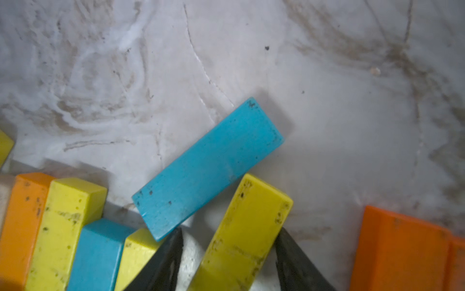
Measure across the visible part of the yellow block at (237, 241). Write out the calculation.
True size ≈ 2.8 cm
Edge pixels: (216, 231), (267, 256)
Apparent size = √((267 - 216)² + (256 - 231)²) = 57 px
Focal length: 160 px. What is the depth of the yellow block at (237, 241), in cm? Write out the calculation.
Distance = focal length · true size / apparent size = 160 · 2.8 / 57 = 7.9 cm
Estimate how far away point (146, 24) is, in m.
0.12
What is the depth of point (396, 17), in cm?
9.5
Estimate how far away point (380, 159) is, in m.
0.09
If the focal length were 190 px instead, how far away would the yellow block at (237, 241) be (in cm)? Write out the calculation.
Distance = focal length · true size / apparent size = 190 · 2.8 / 57 = 9.3 cm
